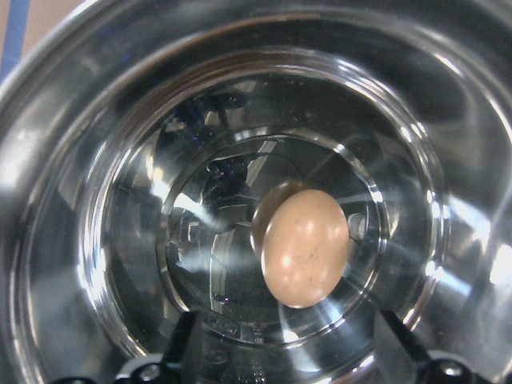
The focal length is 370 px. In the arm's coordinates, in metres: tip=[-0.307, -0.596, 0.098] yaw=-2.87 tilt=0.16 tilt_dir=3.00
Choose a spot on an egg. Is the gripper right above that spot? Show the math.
Egg: pixel (306, 242)
Where the gripper would land: (273, 295)
Gap right in the picture ≈ 0.016 m
Gap up in the picture ≈ 0.029 m
Picture right, in the arm's axes = (cos(yaw), sin(yaw)) = (cos(-2.87), sin(-2.87)) = (-0.963, -0.268)
Picture up, in the arm's axes = (-sin(yaw), cos(yaw)) = (0.268, -0.963)
Move = gap right × picture right + gap up × picture up = 0.016 × (-0.963, -0.268) + 0.029 × (0.268, -0.963) = (-0.008, -0.032) m
New position = tip + move = (-0.307, -0.596) + (-0.008, -0.032) = (-0.315, -0.628) m
Distance to move = √((-0.008)² + (-0.032)²) = 0.033 m
Lined up (within 0.02 m)? 0.033 ≥ 0.02, so no
